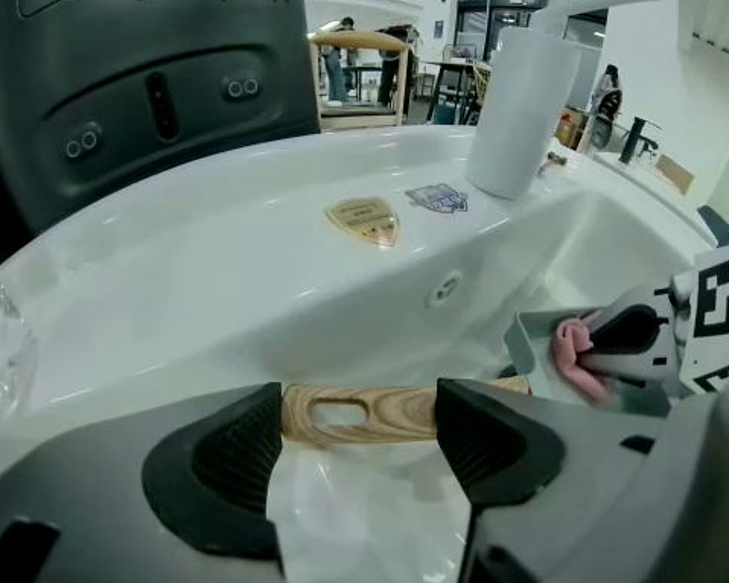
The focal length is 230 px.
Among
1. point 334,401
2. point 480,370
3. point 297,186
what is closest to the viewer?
point 334,401

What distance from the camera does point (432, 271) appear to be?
0.12 metres

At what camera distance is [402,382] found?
19.0cm

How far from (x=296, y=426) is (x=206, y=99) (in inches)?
15.44

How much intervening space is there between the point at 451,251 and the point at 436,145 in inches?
4.27

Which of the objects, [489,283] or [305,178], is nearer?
[305,178]

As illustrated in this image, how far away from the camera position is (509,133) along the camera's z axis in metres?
0.12

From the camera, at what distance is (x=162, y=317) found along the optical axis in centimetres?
7.6

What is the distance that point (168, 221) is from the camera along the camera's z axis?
9.9 cm

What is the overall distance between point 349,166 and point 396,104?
3.158 feet

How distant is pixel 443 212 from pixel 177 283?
0.472 feet

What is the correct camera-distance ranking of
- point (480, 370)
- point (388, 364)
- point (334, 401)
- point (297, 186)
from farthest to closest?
1. point (480, 370)
2. point (388, 364)
3. point (297, 186)
4. point (334, 401)

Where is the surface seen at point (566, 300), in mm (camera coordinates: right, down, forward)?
(280, 18, 259)

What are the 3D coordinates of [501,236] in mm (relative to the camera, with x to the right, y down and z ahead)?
(90, -35, 135)

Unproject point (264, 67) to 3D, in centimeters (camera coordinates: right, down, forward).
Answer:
(-15.4, -33.5, 23.9)

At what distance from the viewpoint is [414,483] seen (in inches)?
5.88

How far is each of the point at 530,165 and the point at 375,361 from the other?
17.1 cm

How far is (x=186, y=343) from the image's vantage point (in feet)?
0.24

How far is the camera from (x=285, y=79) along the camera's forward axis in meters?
0.28

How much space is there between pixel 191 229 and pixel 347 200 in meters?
0.09

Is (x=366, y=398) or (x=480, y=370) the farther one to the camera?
(x=480, y=370)

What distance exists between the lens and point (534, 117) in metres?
0.10

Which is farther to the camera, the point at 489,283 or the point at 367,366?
the point at 489,283
